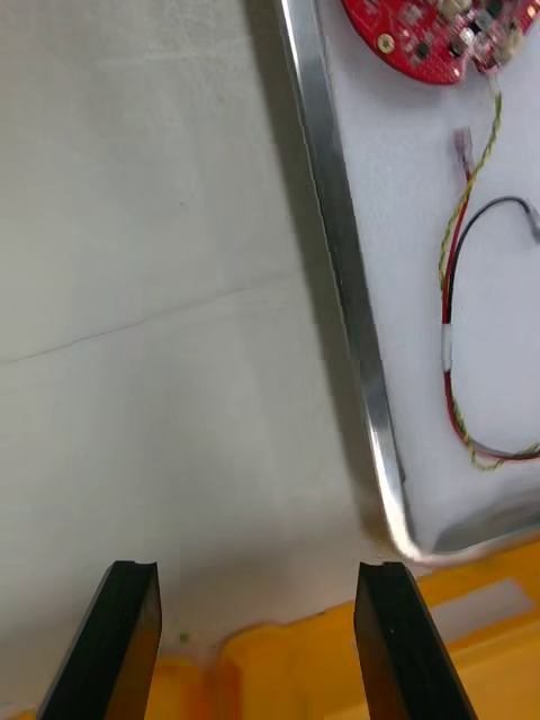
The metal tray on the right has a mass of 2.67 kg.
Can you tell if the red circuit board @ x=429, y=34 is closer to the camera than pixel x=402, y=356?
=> yes
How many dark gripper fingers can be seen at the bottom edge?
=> There are two dark gripper fingers.
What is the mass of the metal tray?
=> The metal tray has a mass of 2.67 kg.
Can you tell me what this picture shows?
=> It looks down past two dark gripper fingers at a grey surface with a metal-rimmed tray holding a red circuit board and some wires, and something yellow-orange along the bottom.
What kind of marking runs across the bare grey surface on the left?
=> A thin, dark, slightly wavy line like a crack or scratch runs across it.
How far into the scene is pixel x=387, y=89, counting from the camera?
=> approximately 18.2 centimeters
